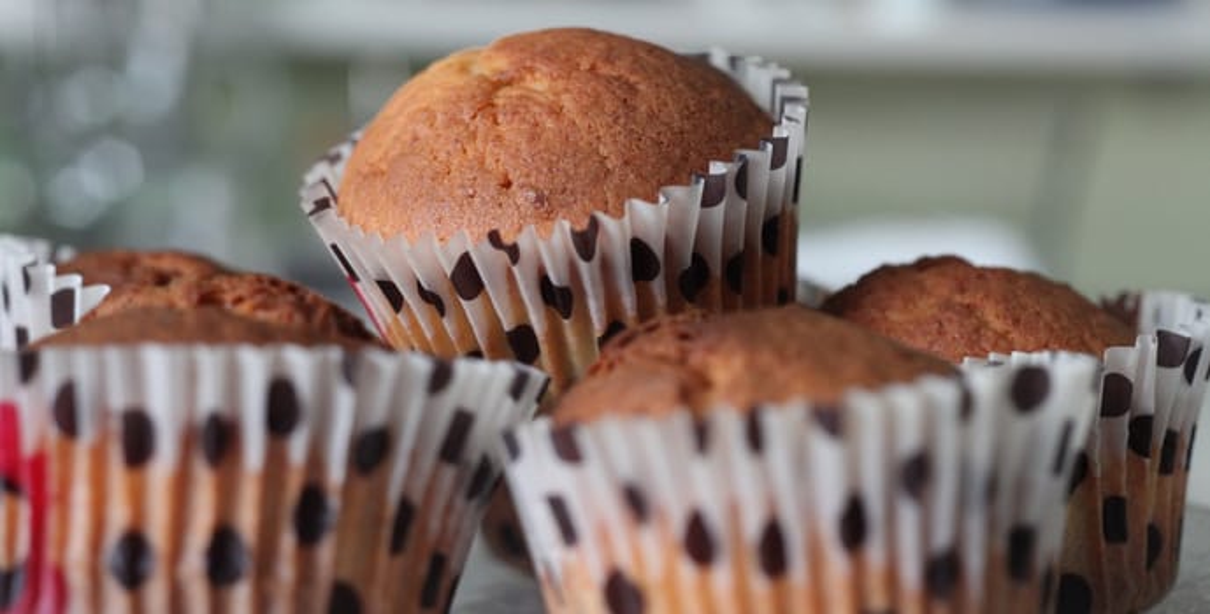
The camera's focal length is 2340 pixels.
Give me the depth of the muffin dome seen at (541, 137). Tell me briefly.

33.0 cm or so.

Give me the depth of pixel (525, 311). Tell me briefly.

32.9 cm or so.

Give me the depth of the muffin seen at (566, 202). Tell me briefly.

32.4 cm or so.

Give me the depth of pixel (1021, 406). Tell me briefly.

26.5 cm or so.

